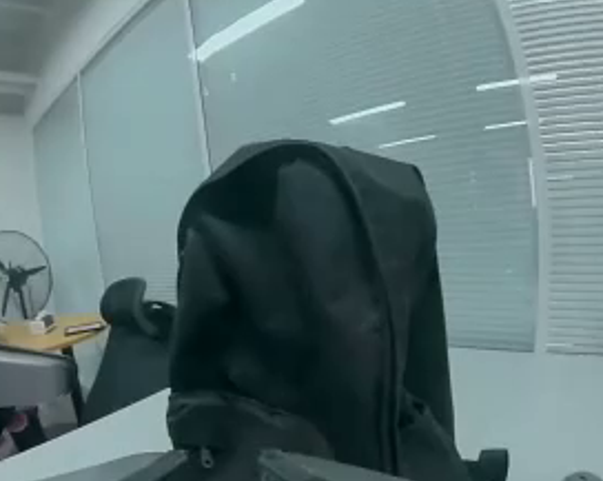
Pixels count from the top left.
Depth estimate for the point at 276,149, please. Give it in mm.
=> about 239 mm
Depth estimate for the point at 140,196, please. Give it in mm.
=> about 1558 mm
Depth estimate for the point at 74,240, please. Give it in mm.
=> about 2006 mm
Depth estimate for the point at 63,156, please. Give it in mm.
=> about 2019 mm
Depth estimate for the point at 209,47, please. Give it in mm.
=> about 1271 mm
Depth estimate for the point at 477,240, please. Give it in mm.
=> about 880 mm
